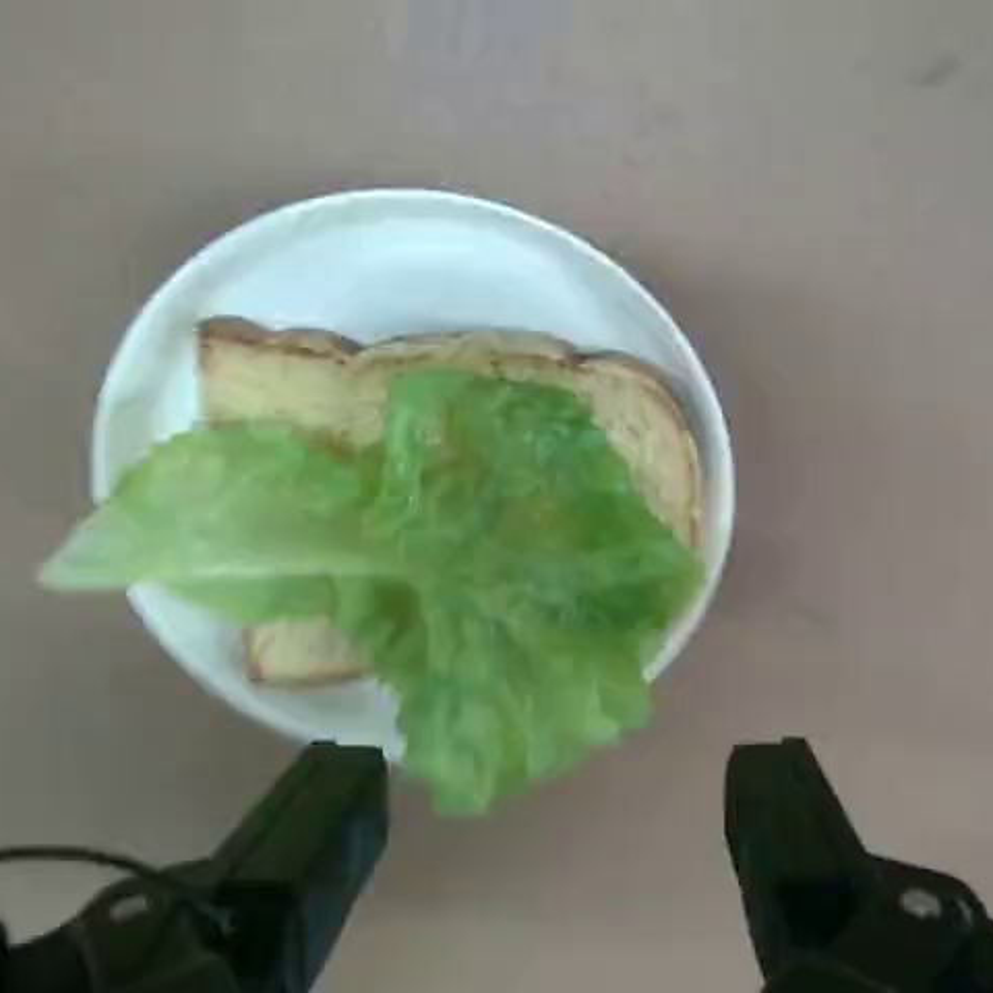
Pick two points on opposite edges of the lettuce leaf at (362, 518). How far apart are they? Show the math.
True span ≈ 14.3 cm
Opposite edges: (205, 429), (645, 680)
Span in pixels = sqrt((645 - 205)^2 + (680 - 429)^2) = 507 px
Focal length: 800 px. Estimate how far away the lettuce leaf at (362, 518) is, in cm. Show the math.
Distance from the camera = focal length * true span / span in pixels = 800 * 14.3 / 507 = 22.6 cm
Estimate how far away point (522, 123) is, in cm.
21.6
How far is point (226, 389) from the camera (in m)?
0.215
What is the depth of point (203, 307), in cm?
21.3
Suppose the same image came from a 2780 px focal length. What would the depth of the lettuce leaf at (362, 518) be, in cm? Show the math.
Distance from the camera = focal length * true span / span in pixels = 2780 * 14.3 / 507 = 78.4 cm
